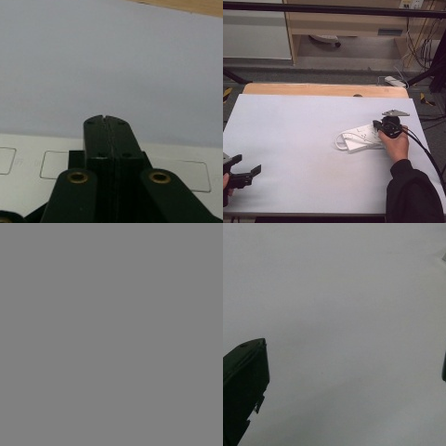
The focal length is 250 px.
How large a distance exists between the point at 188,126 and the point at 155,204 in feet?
0.344

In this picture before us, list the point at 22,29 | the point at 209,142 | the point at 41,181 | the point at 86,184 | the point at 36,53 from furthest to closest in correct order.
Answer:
the point at 22,29 → the point at 36,53 → the point at 209,142 → the point at 41,181 → the point at 86,184

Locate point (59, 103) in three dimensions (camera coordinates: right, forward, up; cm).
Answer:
(-3.6, 16.7, 0.5)

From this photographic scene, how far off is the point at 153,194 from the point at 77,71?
137mm

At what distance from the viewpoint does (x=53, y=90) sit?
17.4cm

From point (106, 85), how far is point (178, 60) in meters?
0.061

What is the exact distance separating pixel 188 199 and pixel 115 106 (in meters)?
0.108

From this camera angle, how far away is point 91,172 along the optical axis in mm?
74

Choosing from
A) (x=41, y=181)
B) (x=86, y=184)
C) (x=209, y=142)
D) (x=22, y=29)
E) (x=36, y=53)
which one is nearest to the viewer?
(x=86, y=184)

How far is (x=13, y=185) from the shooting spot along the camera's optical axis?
0.105m

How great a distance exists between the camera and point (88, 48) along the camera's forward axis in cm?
20.3

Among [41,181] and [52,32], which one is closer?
[41,181]

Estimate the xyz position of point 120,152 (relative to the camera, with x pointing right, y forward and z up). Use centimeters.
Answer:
(0.3, 8.1, -1.3)

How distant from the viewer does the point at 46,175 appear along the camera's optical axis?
0.358ft

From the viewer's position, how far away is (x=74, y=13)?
0.235m

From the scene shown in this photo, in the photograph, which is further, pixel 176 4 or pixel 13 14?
pixel 176 4

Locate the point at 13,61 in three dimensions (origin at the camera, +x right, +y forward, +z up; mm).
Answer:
(-78, 192, 40)

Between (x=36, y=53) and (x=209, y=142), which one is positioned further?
(x=36, y=53)

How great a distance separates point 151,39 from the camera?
0.212m

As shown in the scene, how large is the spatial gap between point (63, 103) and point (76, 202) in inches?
4.45

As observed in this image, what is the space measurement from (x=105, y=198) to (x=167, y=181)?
0.067 feet

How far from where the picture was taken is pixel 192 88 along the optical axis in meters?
0.180

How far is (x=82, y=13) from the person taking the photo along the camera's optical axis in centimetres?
23.5
